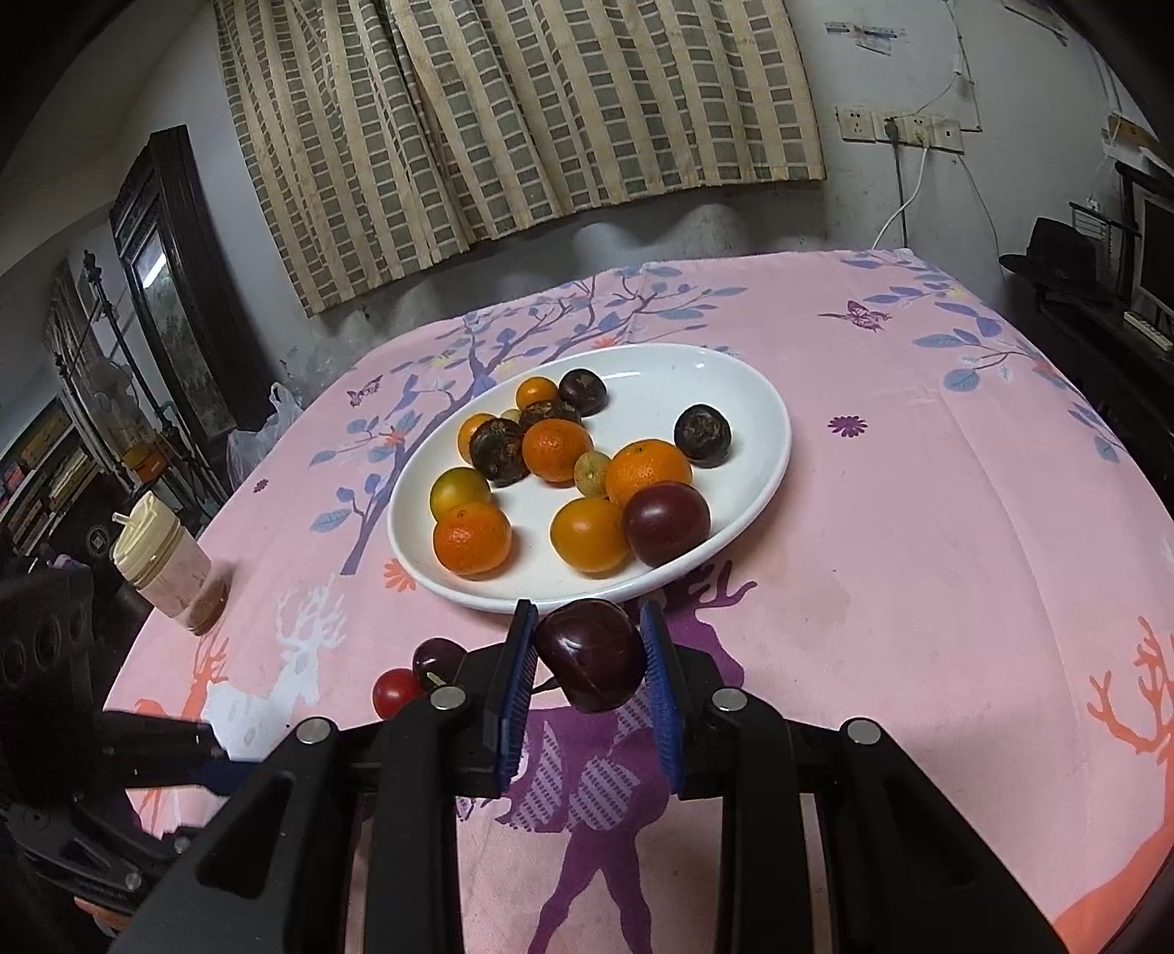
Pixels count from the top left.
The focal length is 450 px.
(1) Tell me the width of the dark cherry at (588, 641) in the real world. Don't use digits.
Solution: Twenty-four millimetres
(2) Find the depth of the plastic bag. Don't use digits.
Solution: One thousand thirty-one millimetres
(3) Between the dark cherry at (588, 641) and the white oval plate, which is further from where the shot was taken?
Solution: The white oval plate
